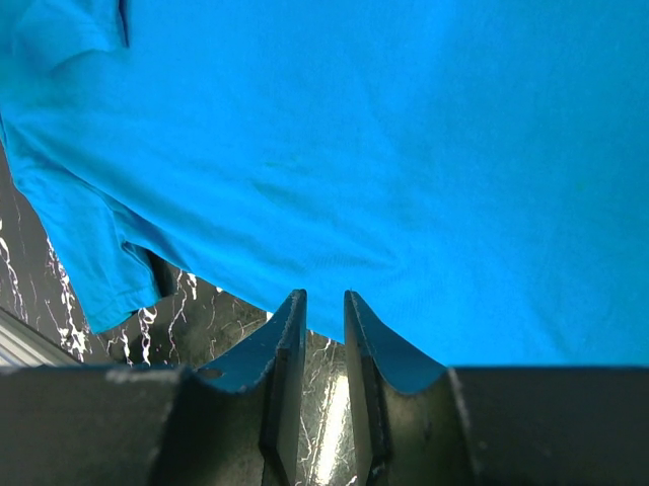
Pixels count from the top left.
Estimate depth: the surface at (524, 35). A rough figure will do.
About 7 inches.
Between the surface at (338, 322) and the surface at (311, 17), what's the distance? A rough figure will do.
About 8 inches.
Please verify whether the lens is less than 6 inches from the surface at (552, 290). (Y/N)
N.
